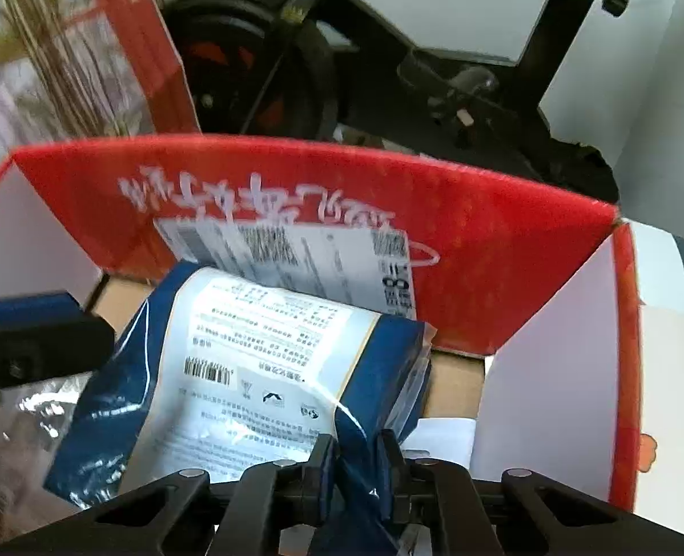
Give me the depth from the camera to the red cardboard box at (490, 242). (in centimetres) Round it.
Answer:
The camera is 15 centimetres from the red cardboard box at (490, 242).
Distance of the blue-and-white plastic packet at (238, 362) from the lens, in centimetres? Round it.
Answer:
Approximately 17 centimetres.
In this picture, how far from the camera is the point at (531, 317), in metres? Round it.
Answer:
About 0.17 metres.
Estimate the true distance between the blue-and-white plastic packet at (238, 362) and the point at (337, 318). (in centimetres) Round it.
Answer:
They're about 5 centimetres apart.
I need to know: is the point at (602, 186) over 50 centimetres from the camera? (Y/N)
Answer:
Y
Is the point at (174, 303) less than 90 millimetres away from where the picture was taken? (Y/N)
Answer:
N
